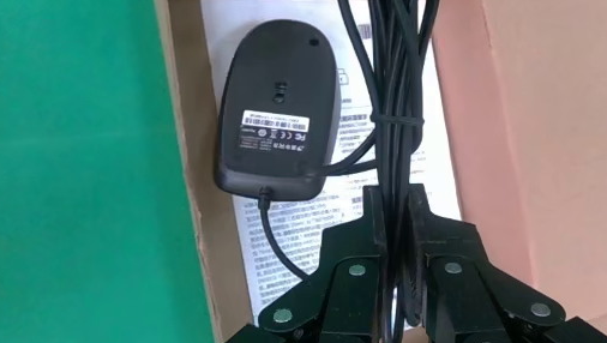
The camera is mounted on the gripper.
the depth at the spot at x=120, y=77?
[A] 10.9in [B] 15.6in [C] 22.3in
[A] 10.9in
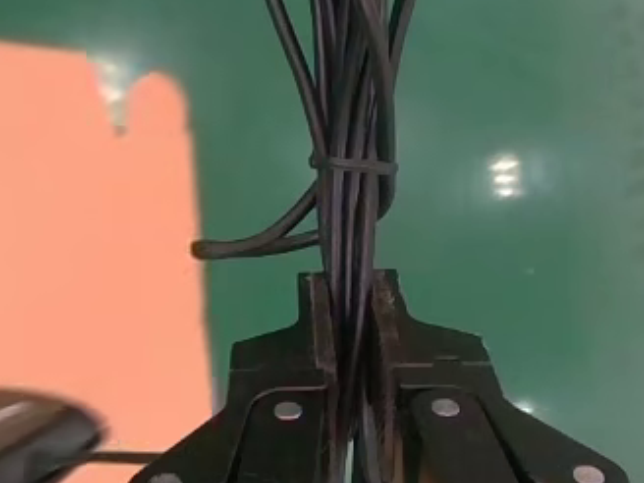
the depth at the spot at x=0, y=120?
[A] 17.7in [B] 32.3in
[A] 17.7in
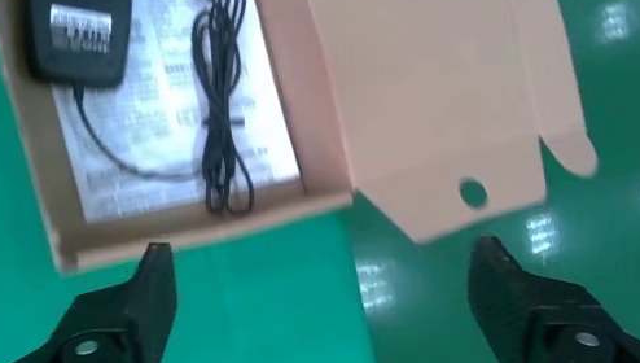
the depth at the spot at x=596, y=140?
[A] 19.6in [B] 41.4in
[A] 19.6in
